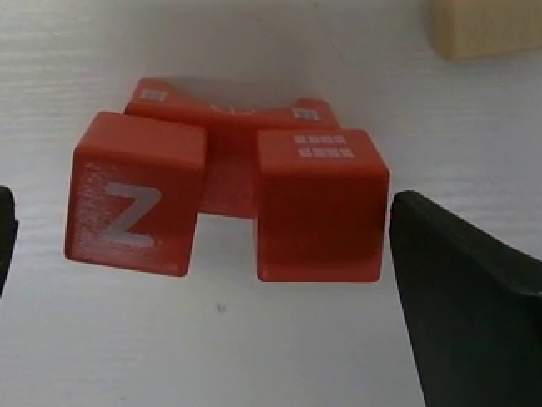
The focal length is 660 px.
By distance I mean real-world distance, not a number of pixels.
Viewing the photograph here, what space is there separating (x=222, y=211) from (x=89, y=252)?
41mm

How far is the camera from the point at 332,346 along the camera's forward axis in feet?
0.787

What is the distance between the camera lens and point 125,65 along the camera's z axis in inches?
7.64

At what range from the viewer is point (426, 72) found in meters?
0.201

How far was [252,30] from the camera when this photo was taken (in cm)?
19.2

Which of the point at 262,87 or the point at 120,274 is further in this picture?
the point at 120,274

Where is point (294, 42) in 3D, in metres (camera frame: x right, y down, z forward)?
(0.007, -0.049, 0.194)

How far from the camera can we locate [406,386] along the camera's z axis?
0.249m

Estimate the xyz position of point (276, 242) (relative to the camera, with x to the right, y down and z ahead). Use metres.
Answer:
(0.001, 0.009, 0.155)

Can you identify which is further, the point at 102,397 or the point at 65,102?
the point at 102,397

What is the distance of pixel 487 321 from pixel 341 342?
0.144 m

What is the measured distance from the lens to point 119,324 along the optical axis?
0.759 ft

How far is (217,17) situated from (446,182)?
0.091 meters

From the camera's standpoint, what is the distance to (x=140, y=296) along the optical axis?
227 millimetres

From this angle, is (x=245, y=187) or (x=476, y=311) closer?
(x=476, y=311)

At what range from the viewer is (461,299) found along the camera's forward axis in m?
0.110

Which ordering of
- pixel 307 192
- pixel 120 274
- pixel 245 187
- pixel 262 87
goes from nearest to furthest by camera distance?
pixel 307 192, pixel 245 187, pixel 262 87, pixel 120 274

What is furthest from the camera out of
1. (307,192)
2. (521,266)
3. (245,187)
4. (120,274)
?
(120,274)

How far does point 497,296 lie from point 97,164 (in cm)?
9.0

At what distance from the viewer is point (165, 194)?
149 mm

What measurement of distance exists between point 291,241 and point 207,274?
0.252 ft

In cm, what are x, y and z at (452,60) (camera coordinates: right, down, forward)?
(5.1, -4.1, 18.5)
